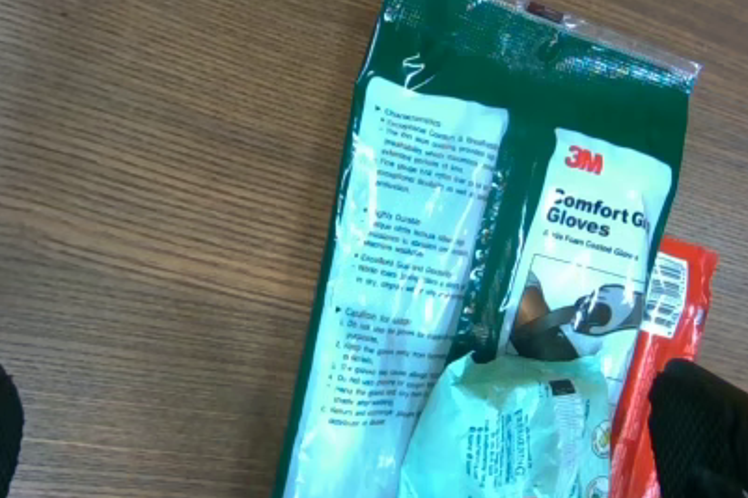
If the barcode label at <668, 273> were shoved straight toward the package at <519, 109>, which way would it slide in the camera's view, right or left? Left
If the image were flipped so that up becomes down, which side of the barcode label at <668, 273> would the package at <519, 109> be on, right or left? Left
